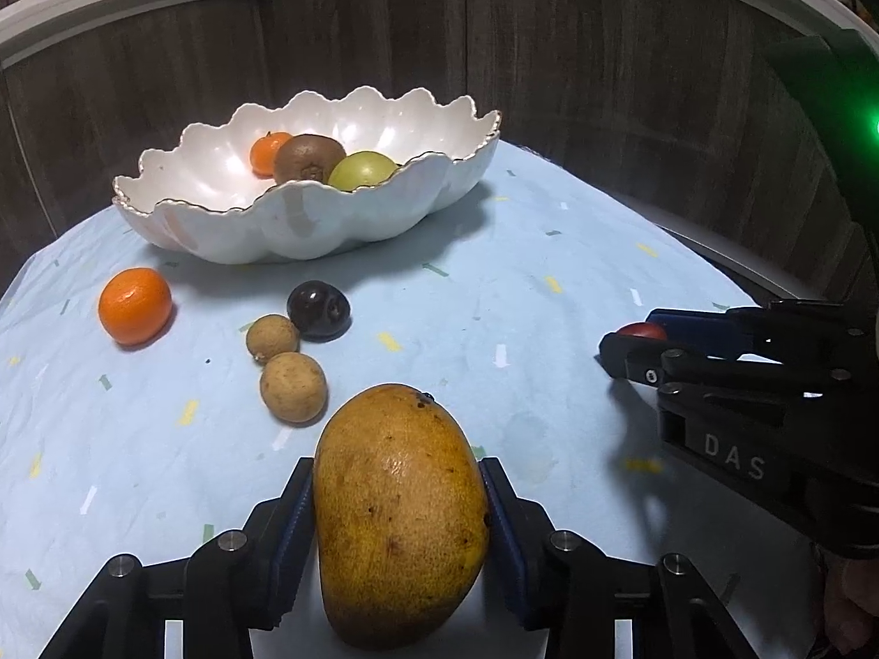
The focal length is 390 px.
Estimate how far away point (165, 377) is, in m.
0.167
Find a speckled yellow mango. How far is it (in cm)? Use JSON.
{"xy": [400, 501], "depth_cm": 9.0}
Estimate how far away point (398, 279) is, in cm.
20.7
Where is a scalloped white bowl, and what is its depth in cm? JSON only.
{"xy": [233, 225], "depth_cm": 16.2}
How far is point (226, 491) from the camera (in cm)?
12.7
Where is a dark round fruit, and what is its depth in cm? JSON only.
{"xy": [318, 309], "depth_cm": 16.6}
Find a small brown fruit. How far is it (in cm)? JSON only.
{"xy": [272, 334], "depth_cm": 16.0}
